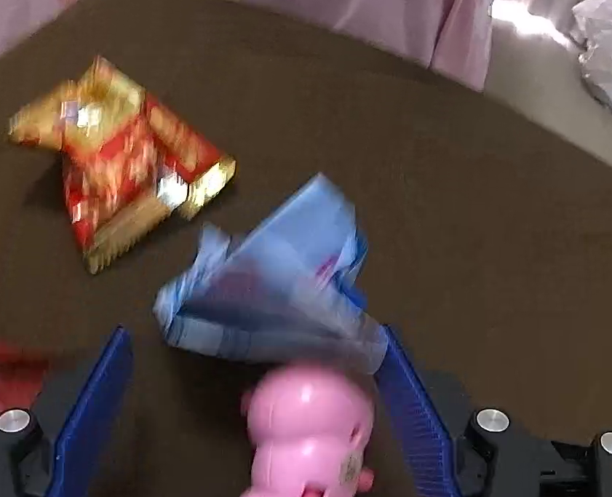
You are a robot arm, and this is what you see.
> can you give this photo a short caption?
gripper over wrappers and a toy
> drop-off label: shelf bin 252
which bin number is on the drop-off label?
the label says bin 252.
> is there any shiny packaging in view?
yes, there's a shiny wrapper on the table.
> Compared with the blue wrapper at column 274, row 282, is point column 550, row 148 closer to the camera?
no
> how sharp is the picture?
a bit blurry, like there was motion
